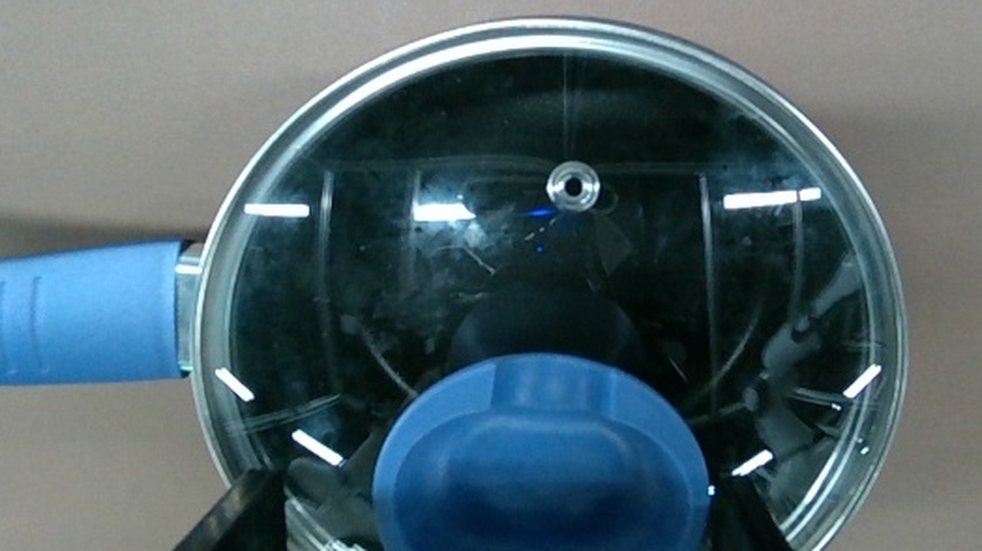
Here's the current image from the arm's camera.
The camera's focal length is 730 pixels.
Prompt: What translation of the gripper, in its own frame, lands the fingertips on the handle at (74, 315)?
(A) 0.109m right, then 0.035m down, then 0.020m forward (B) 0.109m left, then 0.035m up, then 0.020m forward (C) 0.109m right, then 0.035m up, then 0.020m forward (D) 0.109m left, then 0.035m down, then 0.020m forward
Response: B

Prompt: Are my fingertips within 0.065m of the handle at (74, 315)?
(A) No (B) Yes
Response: A

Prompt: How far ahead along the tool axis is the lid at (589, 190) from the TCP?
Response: 0.006m

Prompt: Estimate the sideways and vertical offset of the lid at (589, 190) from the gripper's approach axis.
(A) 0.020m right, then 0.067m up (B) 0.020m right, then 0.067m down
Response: A

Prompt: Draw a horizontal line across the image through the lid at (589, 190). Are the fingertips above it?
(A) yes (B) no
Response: B

